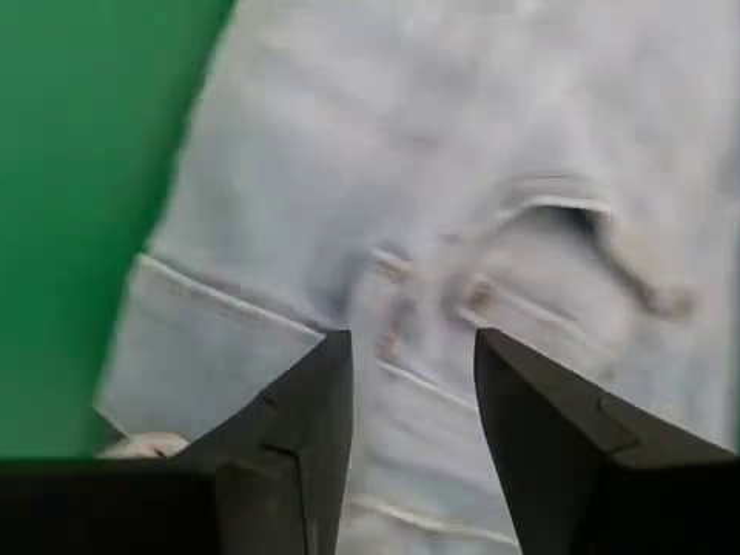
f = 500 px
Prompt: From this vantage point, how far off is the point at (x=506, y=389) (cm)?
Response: 8.9 cm

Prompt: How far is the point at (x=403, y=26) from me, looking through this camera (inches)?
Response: 6.4 in

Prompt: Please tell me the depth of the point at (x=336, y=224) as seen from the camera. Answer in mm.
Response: 155 mm

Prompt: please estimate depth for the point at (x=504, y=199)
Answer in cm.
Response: 18.3 cm

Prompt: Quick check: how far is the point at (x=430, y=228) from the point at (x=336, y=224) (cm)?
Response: 3.4 cm

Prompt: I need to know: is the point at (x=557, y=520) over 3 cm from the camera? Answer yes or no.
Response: Yes

